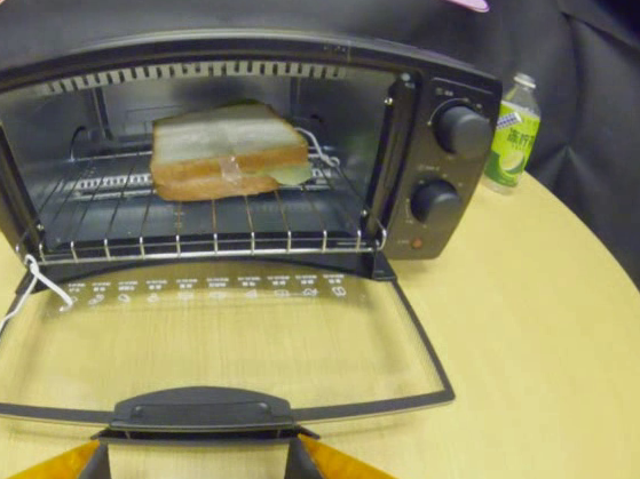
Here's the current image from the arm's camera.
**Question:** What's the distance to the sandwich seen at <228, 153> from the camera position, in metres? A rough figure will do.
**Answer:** 0.23 metres

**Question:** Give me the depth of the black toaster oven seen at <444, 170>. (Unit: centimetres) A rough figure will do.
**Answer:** 24 centimetres

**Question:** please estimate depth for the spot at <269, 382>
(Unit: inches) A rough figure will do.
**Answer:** 8 inches

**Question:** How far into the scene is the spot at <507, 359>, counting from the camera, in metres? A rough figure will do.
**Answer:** 0.25 metres

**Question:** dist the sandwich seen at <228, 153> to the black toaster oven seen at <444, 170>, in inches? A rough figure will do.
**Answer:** 6 inches

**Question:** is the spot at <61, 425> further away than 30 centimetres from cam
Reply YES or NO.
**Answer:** NO

